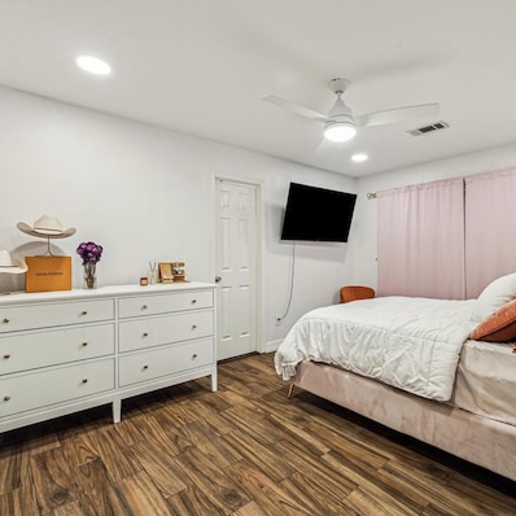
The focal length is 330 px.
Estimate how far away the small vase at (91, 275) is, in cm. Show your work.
Edge pixels: (90, 262), (89, 289)
True size ≈ 21.6 cm
Apparent size = sqrt((90 - 89)^2 + (289 - 262)^2) = 27 px
Depth = focal length * true size / apparent size = 330 * 21.6 / 27 = 264.0 cm
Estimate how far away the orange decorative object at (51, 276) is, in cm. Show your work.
Edge pixels: (24, 273), (72, 273)
True size ≈ 34.2 cm
Apparent size = 72 - 24 = 48 px
Depth = focal length * true size / apparent size = 330 * 34.2 / 48 = 235.1 cm
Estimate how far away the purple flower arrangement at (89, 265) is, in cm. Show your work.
Edge pixels: (95, 242), (85, 287)
True size ≈ 36.2 cm
Apparent size = sqrt((95 - 85)^2 + (287 - 242)^2) = 46 px
Depth = focal length * true size / apparent size = 330 * 36.2 / 46 = 259.7 cm
